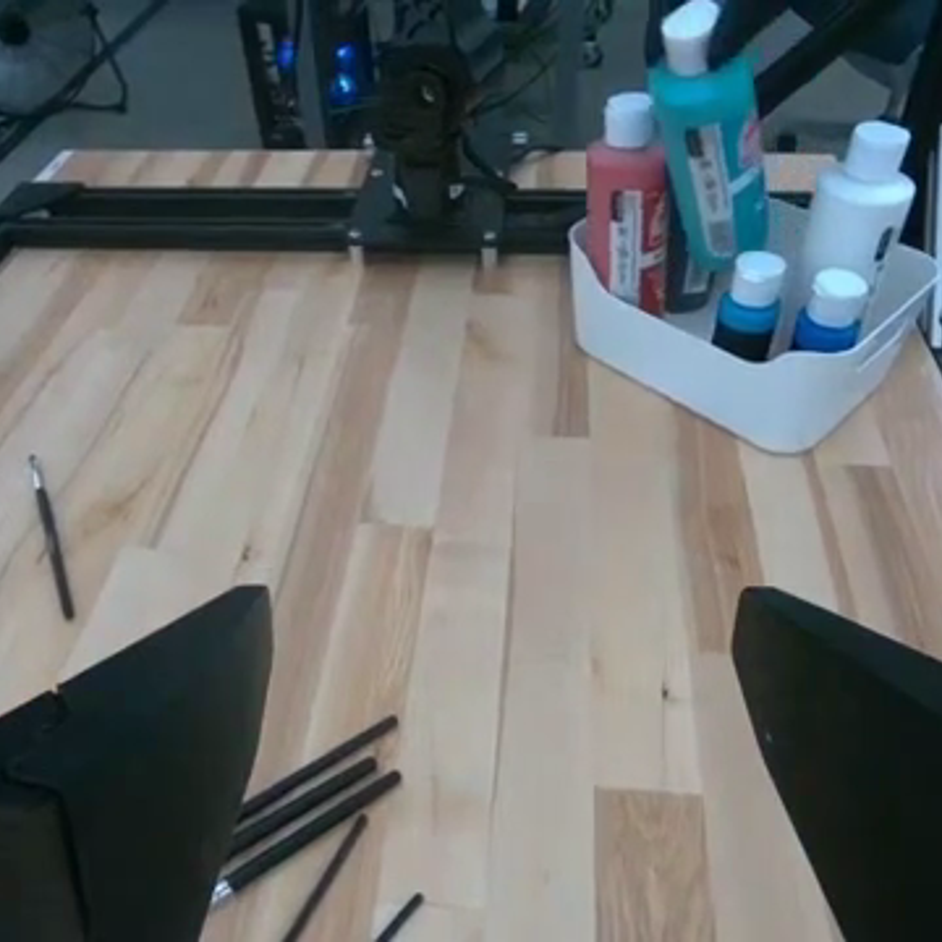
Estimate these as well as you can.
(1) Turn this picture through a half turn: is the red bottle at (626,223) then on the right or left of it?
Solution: left
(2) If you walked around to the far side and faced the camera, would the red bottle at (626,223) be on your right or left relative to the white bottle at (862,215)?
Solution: right
